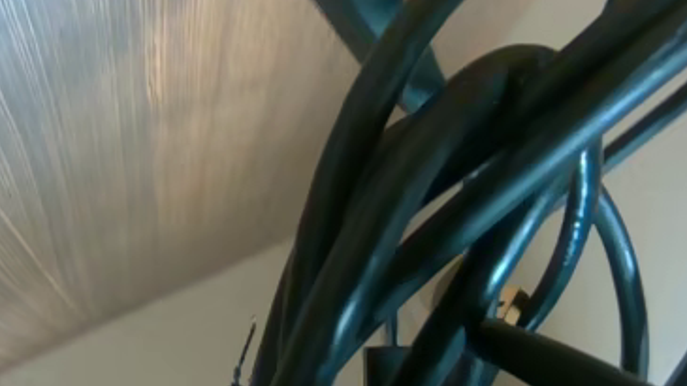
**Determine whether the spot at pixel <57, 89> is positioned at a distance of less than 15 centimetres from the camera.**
no

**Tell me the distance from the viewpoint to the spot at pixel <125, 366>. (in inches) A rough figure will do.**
34 inches

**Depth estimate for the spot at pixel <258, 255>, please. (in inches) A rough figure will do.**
39 inches

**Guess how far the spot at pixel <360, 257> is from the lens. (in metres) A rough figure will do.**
0.08 metres

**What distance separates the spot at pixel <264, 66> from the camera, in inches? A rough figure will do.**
18 inches

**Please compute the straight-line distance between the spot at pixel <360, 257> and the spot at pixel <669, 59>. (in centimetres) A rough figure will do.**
5 centimetres

